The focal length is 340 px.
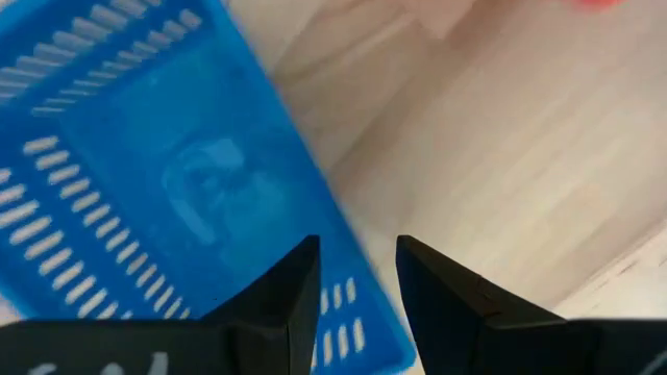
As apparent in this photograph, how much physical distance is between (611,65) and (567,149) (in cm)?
3.7

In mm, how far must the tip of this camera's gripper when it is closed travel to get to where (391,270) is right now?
70

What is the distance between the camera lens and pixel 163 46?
5.51 inches

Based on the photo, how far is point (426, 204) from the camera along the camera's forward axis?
161 mm

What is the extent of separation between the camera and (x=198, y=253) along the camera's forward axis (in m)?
0.171

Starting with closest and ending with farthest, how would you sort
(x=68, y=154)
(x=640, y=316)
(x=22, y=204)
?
(x=22, y=204) → (x=68, y=154) → (x=640, y=316)

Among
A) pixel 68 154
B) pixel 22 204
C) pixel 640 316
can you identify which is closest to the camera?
pixel 22 204

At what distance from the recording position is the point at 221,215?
16.4 centimetres

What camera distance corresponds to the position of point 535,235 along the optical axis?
165 millimetres

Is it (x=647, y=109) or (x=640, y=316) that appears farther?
(x=640, y=316)

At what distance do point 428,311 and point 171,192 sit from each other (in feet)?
0.431

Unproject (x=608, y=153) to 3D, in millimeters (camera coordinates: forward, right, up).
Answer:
(152, 125, 16)

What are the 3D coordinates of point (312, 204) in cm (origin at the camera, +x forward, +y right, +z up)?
(16.2, -1.0, -0.7)

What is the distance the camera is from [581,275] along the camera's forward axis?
0.563 ft

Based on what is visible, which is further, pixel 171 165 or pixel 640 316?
pixel 640 316

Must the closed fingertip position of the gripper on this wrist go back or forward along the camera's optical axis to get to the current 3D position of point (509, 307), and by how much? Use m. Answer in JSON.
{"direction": "back", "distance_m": 0.047}

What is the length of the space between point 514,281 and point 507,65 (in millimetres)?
107

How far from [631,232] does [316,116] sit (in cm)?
16.3

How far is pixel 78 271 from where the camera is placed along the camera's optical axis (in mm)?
142

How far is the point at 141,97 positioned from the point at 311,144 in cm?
7.7

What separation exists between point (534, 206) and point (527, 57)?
0.223ft

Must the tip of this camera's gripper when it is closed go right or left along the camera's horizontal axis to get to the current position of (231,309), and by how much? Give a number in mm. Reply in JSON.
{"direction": "left", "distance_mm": 29}

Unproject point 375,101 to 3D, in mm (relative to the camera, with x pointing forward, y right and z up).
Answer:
(146, 19, 38)

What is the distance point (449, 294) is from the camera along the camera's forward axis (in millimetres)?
70

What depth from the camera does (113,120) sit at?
15.1 centimetres

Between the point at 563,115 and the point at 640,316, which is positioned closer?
the point at 563,115

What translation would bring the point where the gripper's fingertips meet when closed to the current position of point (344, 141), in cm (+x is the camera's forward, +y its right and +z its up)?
(4.3, -0.5, 4.0)
